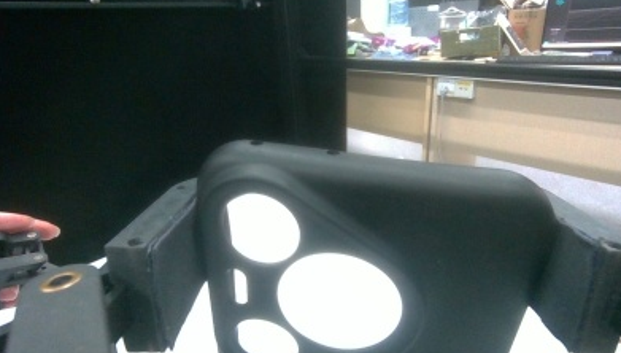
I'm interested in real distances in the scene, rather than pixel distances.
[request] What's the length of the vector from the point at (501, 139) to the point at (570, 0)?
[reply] 0.64 m
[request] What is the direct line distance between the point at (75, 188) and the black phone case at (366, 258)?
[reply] 1.21 m
